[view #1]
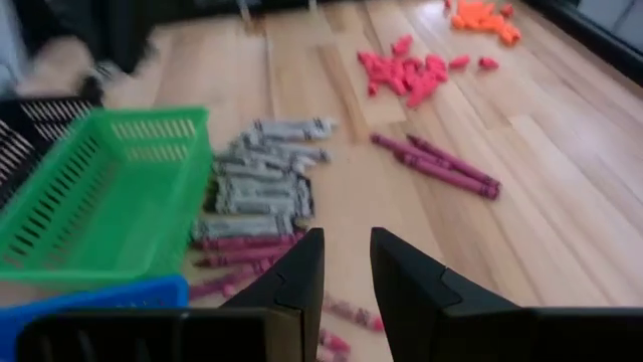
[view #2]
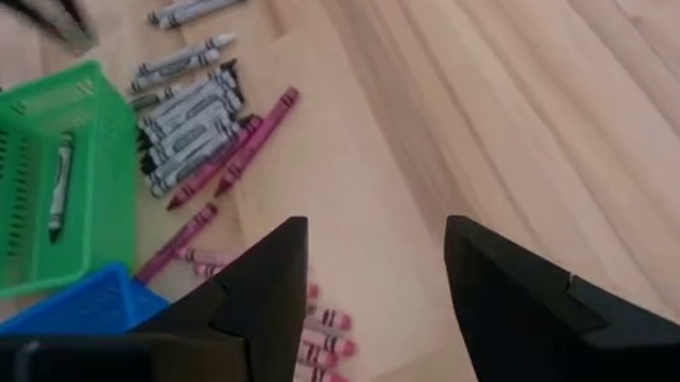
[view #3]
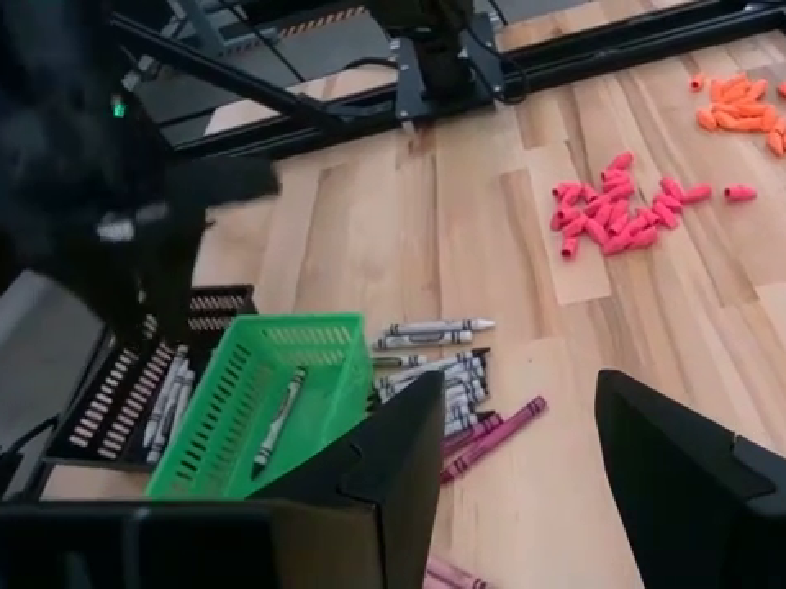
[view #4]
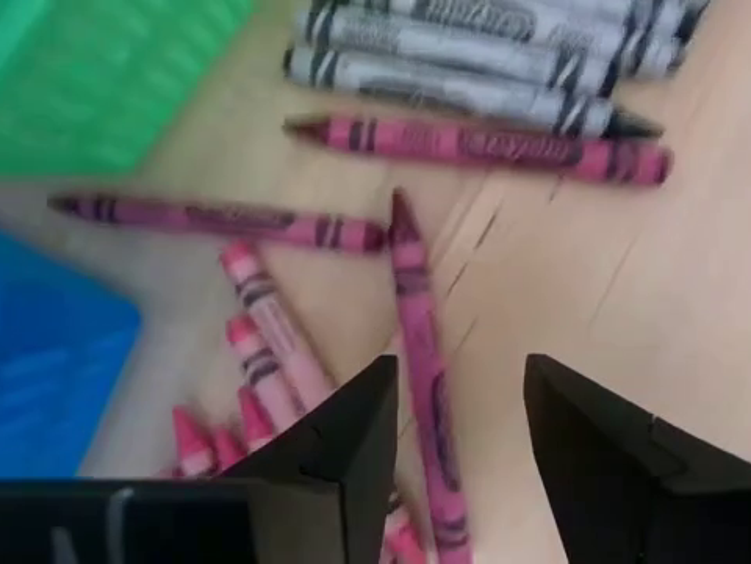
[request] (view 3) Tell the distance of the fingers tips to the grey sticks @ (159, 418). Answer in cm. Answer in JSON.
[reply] {"answer_cm": 41.7}
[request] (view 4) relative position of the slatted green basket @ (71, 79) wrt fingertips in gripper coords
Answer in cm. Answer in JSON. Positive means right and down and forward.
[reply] {"right_cm": -7.6, "down_cm": -5.9, "forward_cm": 0.6}
